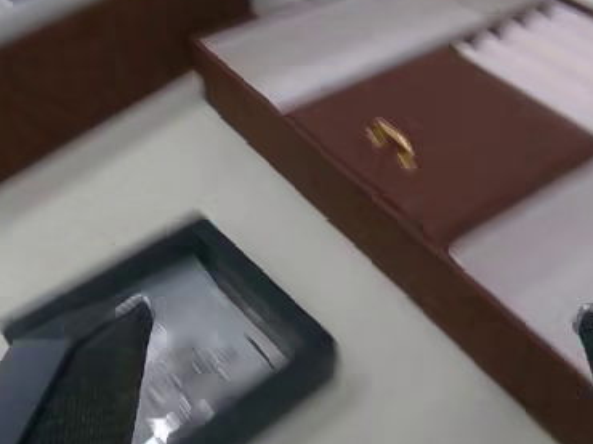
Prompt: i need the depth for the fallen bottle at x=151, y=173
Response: not in this picture

